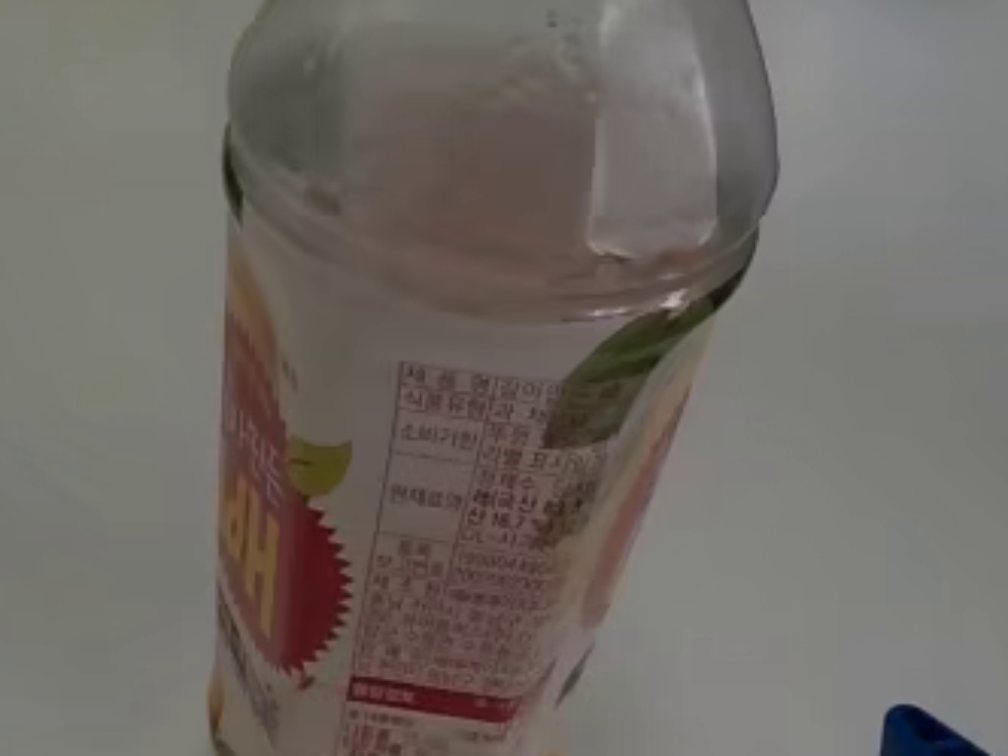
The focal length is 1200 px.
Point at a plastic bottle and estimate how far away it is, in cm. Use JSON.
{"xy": [493, 177], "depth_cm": 12.2}
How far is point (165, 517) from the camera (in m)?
0.285
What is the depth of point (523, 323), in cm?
12.8
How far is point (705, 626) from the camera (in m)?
0.285
